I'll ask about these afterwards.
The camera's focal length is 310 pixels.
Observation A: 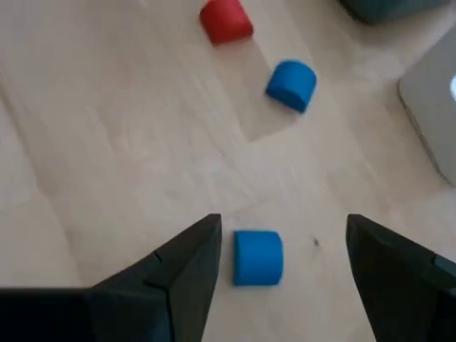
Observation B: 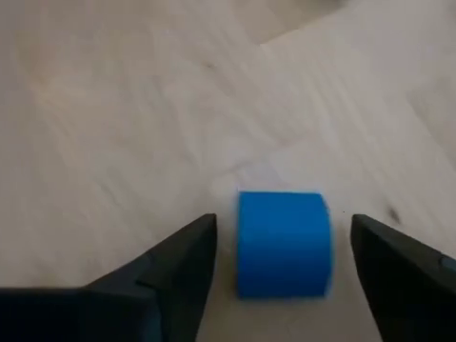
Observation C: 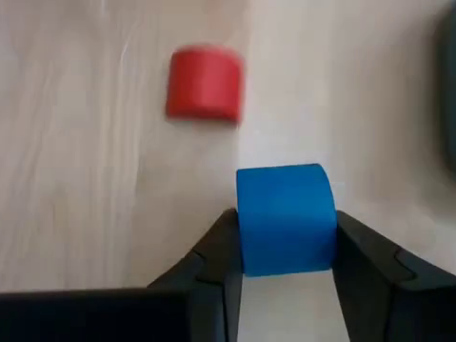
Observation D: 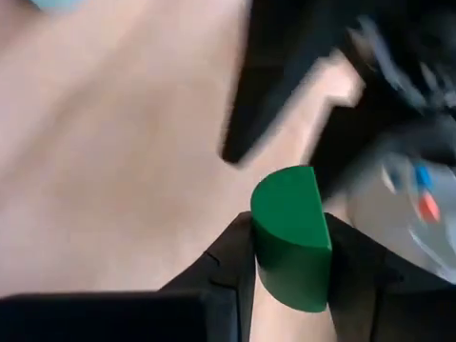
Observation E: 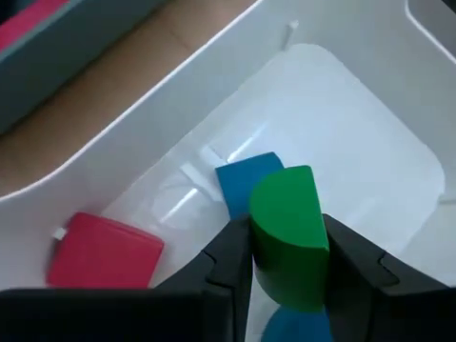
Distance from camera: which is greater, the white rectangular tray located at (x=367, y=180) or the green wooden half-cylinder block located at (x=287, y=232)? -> white rectangular tray
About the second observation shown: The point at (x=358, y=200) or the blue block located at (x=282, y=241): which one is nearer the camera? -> blue block located at (x=282, y=241)
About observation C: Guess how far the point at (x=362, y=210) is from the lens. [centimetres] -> 15.5
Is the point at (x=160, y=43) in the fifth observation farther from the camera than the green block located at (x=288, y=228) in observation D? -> Yes
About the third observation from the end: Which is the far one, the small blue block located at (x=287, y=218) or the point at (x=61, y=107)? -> point at (x=61, y=107)
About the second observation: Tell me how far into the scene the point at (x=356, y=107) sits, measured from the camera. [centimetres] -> 12.7
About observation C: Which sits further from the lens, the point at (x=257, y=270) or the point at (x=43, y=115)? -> point at (x=43, y=115)
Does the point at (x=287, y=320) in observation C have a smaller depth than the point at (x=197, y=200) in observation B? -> No
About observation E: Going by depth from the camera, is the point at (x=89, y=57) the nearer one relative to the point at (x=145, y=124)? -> No
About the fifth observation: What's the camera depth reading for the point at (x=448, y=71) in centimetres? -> 12.3
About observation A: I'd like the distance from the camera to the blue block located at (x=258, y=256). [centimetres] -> 19.5
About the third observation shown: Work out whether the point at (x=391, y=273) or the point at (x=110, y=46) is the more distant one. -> point at (x=110, y=46)
